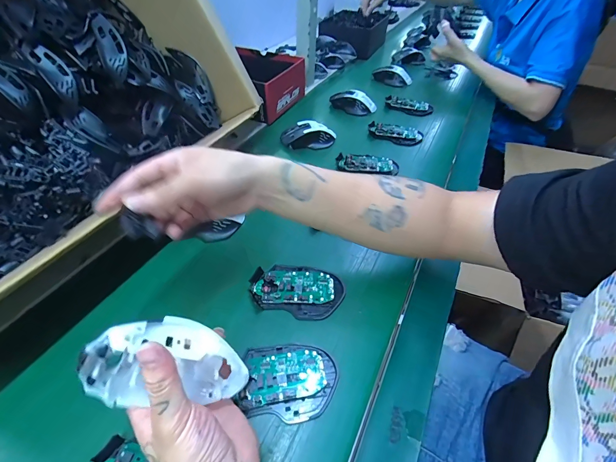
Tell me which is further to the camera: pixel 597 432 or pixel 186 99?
pixel 186 99

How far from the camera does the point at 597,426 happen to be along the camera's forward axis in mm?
216

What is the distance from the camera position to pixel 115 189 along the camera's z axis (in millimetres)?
266

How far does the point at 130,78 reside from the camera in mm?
450

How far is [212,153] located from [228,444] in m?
0.233

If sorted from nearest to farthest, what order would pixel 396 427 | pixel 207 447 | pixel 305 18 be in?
pixel 207 447, pixel 396 427, pixel 305 18

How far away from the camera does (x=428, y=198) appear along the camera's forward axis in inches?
12.90

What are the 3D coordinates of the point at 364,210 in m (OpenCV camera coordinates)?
(0.060, -0.022, 0.322)

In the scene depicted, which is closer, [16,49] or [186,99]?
[16,49]

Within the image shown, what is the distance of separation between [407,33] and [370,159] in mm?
881

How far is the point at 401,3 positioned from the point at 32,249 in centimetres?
191.5

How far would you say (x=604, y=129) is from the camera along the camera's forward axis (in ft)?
3.893

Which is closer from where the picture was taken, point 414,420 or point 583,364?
point 583,364

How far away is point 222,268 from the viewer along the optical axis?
0.471 metres

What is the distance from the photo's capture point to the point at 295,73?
2.391 feet

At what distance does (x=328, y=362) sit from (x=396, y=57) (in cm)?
99.4

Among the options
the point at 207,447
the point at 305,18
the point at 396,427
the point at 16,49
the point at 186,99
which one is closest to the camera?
the point at 207,447

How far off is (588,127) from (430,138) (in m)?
0.922

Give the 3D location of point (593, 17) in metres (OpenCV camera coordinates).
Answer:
(0.673, -0.504, 0.721)

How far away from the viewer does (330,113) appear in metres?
0.736

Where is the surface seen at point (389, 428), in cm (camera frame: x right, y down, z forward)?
(7.8, 18.9, 29.3)

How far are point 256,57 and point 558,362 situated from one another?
32.84 inches

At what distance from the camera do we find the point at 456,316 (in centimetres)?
69.0
